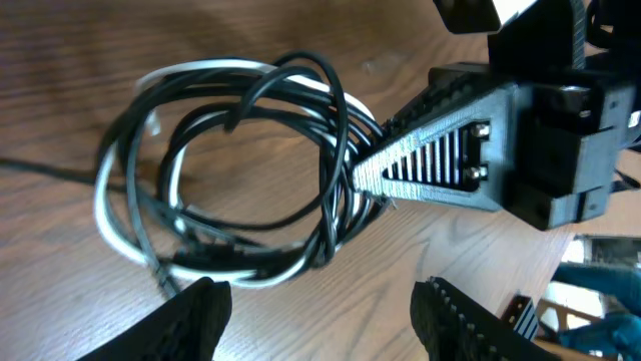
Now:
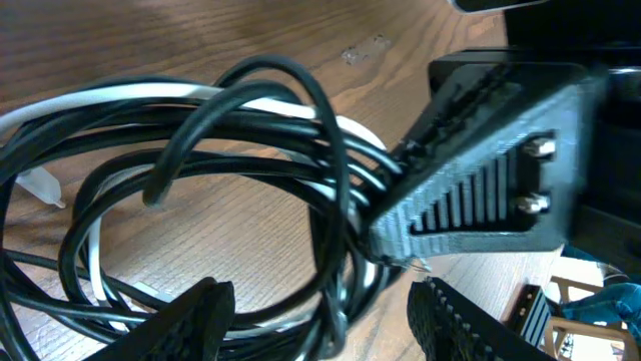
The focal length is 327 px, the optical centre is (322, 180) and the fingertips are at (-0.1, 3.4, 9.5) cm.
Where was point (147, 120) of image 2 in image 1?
[230, 82]
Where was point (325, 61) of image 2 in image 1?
[348, 68]
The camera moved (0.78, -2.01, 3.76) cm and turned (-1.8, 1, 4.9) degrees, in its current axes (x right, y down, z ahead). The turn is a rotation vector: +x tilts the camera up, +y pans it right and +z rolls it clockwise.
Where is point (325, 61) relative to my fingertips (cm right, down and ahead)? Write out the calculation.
Same point in image 1: (348, 68)
Lens distortion: small
Corrected for the turn = (348, 68) rotated by (1.8, -1, -4.9) degrees = (332, 55)
Disparity in x = 332 - 325 = 7 px, too small to triangulate
Depth by eye: about 30.4 cm
Right of the camera = (x - centre x) * depth / focal length = (325 - 322) * 30.4 / 327 = 0.3 cm
Down from the camera = (y - centre y) * depth / focal length = (61 - 180) * 30.4 / 327 = -11.1 cm
From the fingertips = (right, down, depth) - fingertips = (0.3, -11.1, 30.4) - (-0.1, 3.4, 9.5) = (0.4, -14.5, 20.9) cm
Is that point where the fingertips would close? no
